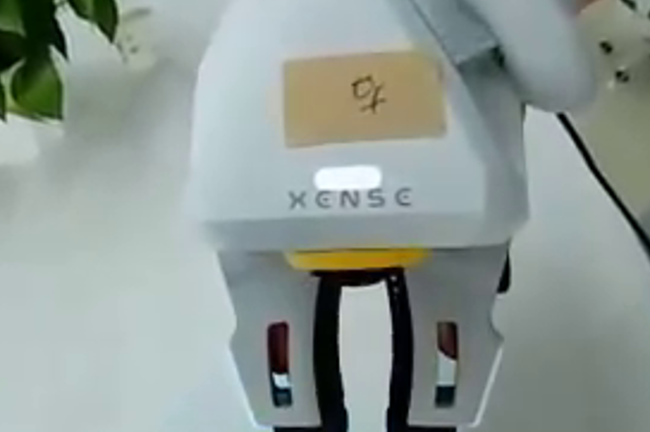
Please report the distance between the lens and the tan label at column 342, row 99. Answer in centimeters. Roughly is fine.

8 centimeters

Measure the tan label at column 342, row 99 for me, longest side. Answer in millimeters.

26 millimeters

